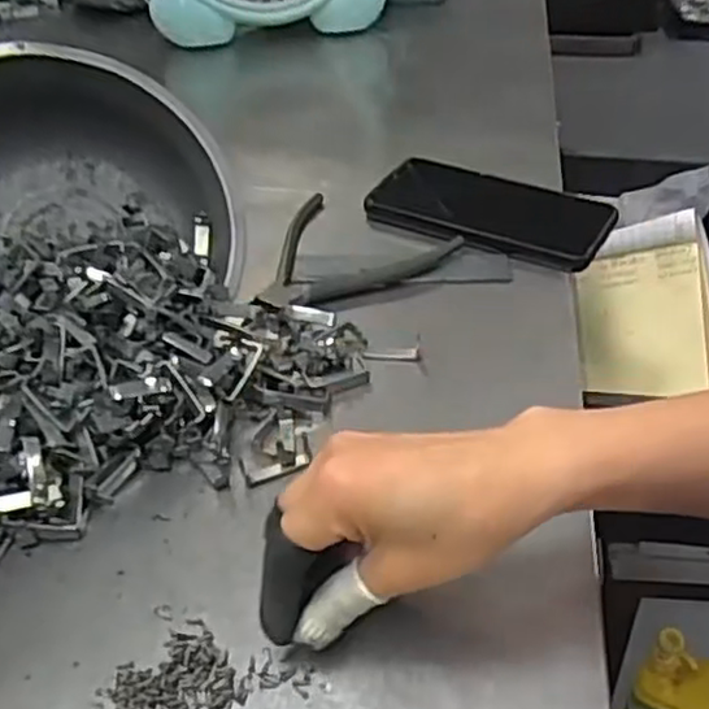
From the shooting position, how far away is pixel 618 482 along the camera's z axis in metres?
0.295

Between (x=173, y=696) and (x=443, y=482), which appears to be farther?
(x=173, y=696)

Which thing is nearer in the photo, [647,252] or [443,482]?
[443,482]

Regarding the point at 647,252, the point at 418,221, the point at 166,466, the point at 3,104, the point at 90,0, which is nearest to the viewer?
the point at 166,466

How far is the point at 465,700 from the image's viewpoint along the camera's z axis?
1.027 ft

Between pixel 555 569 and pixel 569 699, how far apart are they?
0.063 meters

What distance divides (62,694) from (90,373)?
0.169 metres

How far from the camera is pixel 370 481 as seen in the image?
0.290m

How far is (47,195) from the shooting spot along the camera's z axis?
51.0 cm

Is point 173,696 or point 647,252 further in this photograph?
point 647,252

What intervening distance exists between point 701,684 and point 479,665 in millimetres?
653

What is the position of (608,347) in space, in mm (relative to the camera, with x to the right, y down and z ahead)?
(209, -2, 666)

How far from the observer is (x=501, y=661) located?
32.5cm

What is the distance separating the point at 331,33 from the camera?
0.857 meters

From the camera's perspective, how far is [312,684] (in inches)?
12.66

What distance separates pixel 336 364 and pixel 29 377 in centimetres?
15.8

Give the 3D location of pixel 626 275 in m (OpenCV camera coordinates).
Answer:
(0.236, -0.063, 0.708)

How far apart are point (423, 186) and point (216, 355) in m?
0.232

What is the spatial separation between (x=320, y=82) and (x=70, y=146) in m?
0.392

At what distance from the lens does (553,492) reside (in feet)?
0.955

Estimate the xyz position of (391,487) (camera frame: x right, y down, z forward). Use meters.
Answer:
(0.014, 0.049, 0.289)

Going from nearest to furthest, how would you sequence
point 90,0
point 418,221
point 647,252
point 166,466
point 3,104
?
1. point 166,466
2. point 3,104
3. point 418,221
4. point 647,252
5. point 90,0

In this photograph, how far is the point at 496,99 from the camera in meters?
0.737
